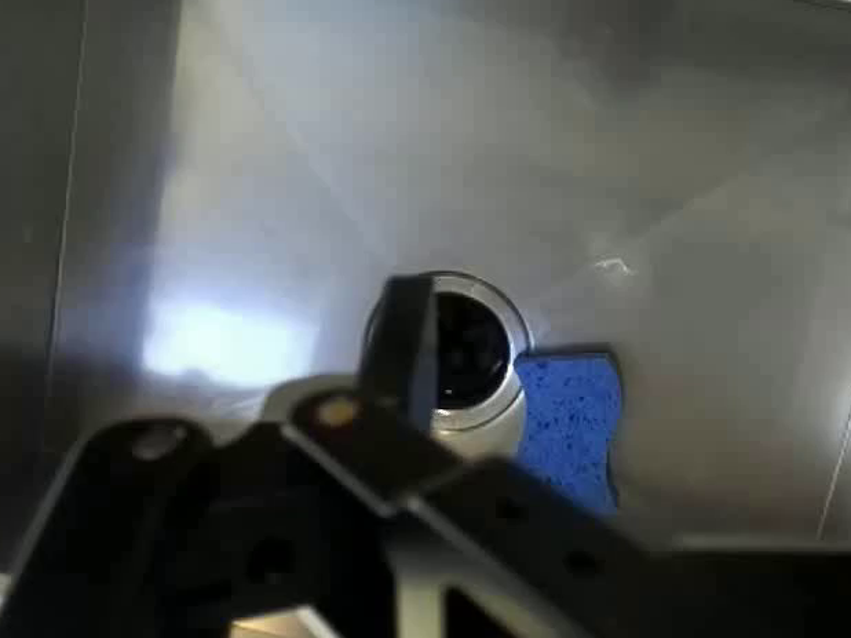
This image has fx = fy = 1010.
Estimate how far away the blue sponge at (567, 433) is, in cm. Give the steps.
Physical span: about 6.3 cm
Endpoints: (523, 434), (614, 433)
Span in pixels = sqrt((614 - 523)^2 + (434 - 433)^2) = 91 px
Depth = focal length * physical span / span in pixels = 1010 * 6.3 / 91 = 69.9 cm
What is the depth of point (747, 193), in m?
0.675
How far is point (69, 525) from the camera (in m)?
0.095
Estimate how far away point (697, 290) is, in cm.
69.2
